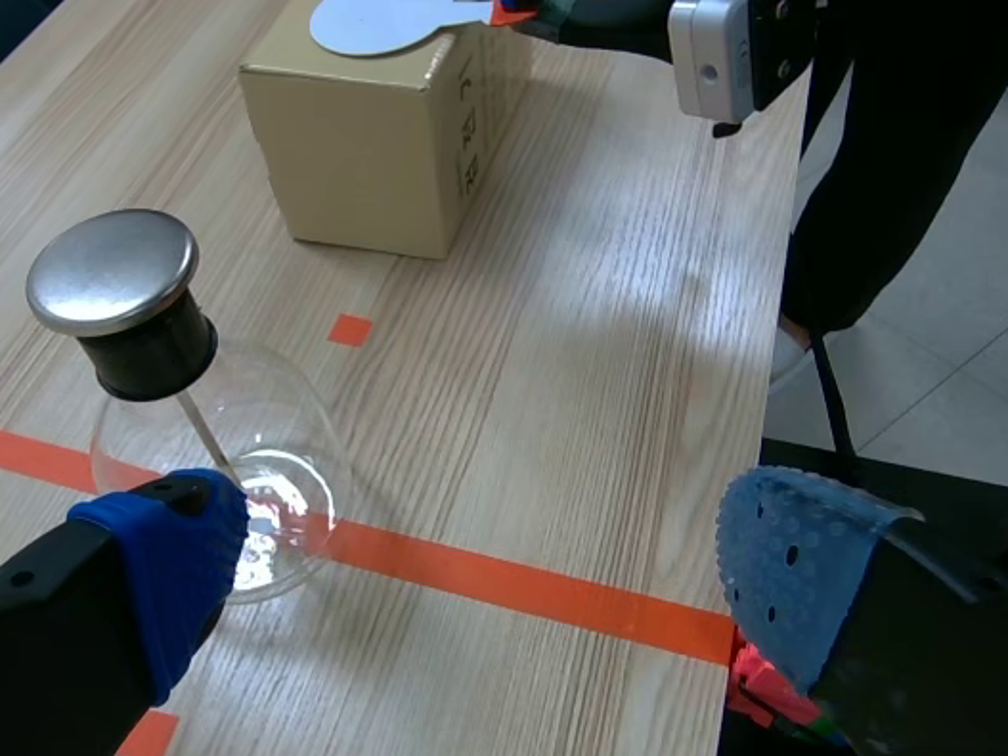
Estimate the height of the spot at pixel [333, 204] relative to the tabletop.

1.2 inches

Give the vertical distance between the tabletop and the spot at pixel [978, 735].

8.3 inches

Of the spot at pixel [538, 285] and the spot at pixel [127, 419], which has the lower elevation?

The spot at pixel [538, 285]

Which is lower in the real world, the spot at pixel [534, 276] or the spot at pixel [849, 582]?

The spot at pixel [534, 276]

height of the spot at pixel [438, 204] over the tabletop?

1.5 inches

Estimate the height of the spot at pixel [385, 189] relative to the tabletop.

1.7 inches

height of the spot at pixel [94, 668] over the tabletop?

8.3 inches

